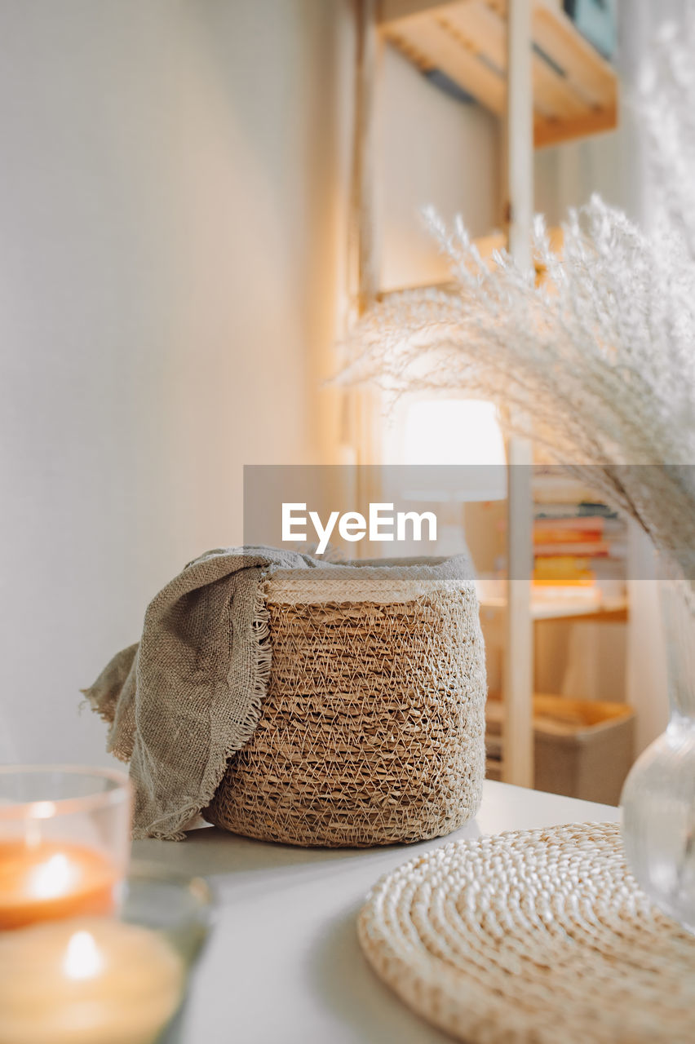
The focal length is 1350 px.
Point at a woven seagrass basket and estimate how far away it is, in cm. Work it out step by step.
Pixel: (365, 709)
Edges: (305, 845), (430, 561)
Apparent span = sqrt((430 - 305)**2 + (845 - 561)**2) = 310 px
True span ~ 22.6 cm
Distance = focal length * true span / apparent span = 1350 * 22.6 / 310 = 98.4 cm
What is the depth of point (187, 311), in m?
1.649
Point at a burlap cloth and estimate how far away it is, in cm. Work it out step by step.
Pixel: (214, 672)
Edges: (126, 760), (458, 556)
Apparent span = sqrt((458 - 126)**2 + (760 - 556)**2) = 390 px
True span ~ 28.9 cm
Distance = focal length * true span / apparent span = 1350 * 28.9 / 390 = 100.0 cm
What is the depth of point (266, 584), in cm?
99.0
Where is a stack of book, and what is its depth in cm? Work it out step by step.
Pixel: (575, 541)
Edges: (552, 468), (595, 600)
Apparent span = sqrt((595 - 552)**2 + (600 - 468)**2) = 139 px
True span ~ 20.3 cm
Distance = focal length * true span / apparent span = 1350 * 20.3 / 139 = 197.2 cm
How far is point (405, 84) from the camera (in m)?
1.976
